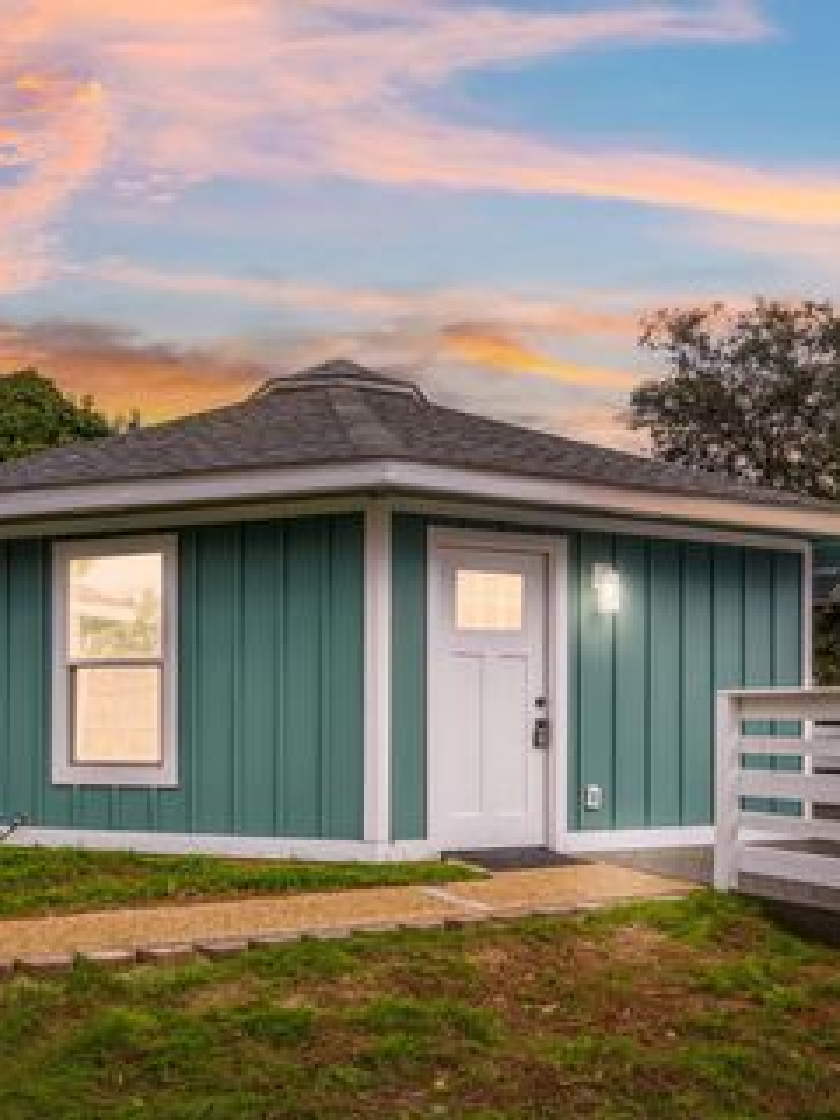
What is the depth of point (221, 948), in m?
6.076
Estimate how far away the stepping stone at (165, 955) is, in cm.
596.9
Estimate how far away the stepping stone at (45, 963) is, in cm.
571.9
